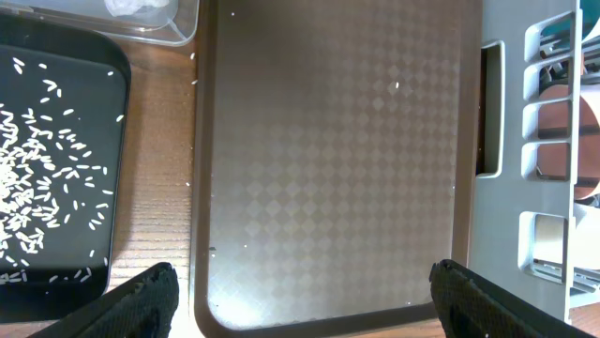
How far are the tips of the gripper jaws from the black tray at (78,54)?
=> about 23.6 cm
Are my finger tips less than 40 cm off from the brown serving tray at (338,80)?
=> yes
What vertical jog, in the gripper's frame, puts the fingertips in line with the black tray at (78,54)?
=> up 5.0 cm
